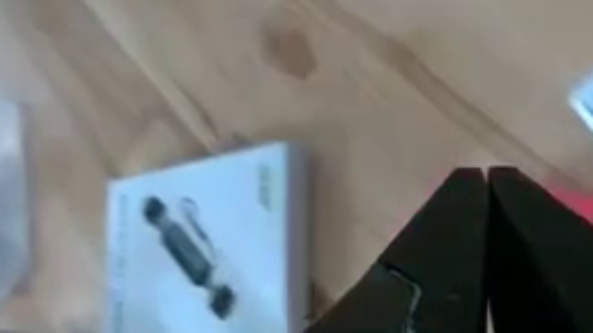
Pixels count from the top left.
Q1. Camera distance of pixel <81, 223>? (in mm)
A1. Depth: 429 mm.

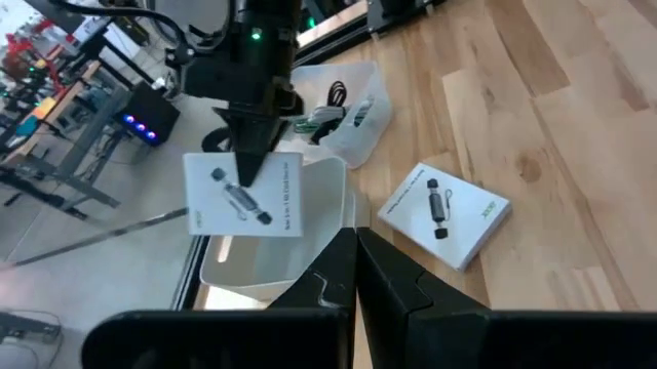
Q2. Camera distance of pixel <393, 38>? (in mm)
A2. Depth: 606 mm.

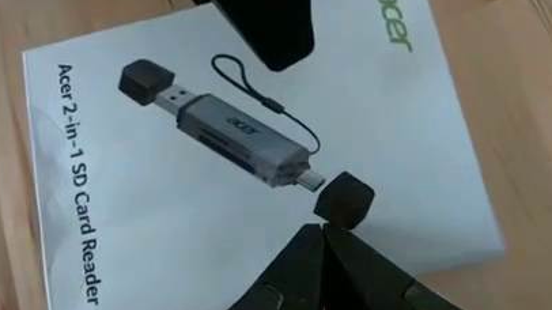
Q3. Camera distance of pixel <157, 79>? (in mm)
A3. Depth: 113 mm.

